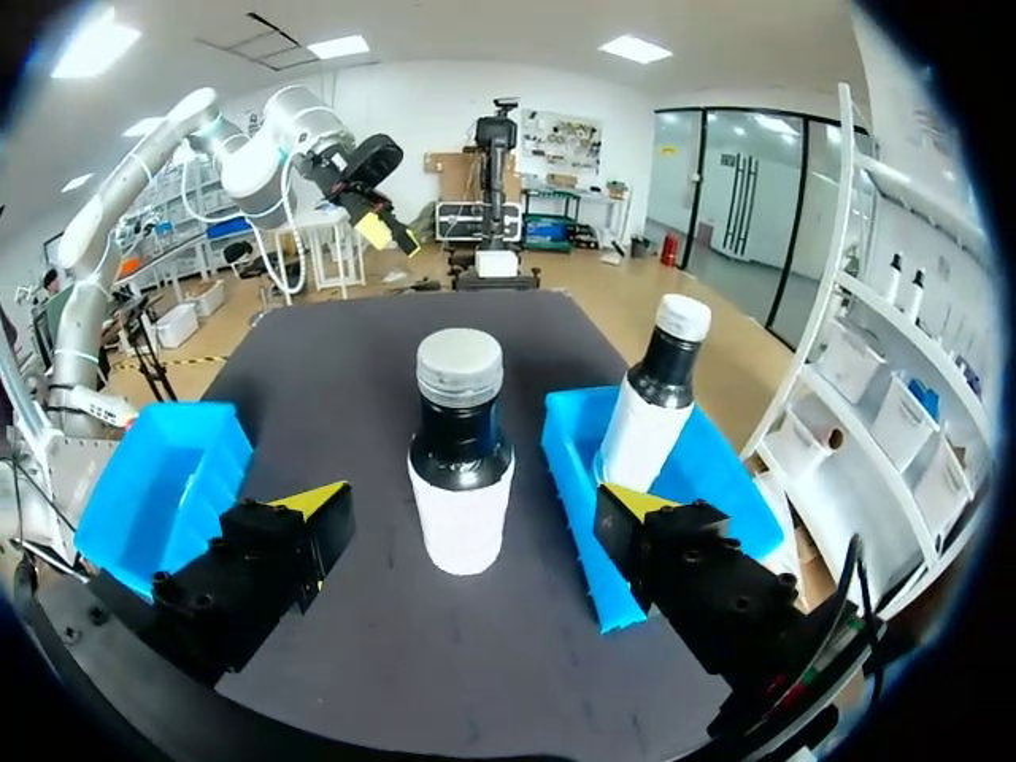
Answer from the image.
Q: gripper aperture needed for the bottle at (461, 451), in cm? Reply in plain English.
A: The real width of the bottle at (461, 451) is roughly 5.6 centimeters.
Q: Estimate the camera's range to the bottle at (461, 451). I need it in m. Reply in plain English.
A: From the lens, the bottle at (461, 451) is about 0.164 meters away.
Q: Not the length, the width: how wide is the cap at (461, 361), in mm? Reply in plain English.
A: In reality, the cap at (461, 361) is 38 millimeters wide.
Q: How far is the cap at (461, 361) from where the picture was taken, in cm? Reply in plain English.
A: From the viewpoint of this photo, the cap at (461, 361) is 14.5 centimeters away.
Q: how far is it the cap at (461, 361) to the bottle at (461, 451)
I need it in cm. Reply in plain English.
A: Straight-line distance, the cap at (461, 361) to the bottle at (461, 451): 4.8 centimeters.
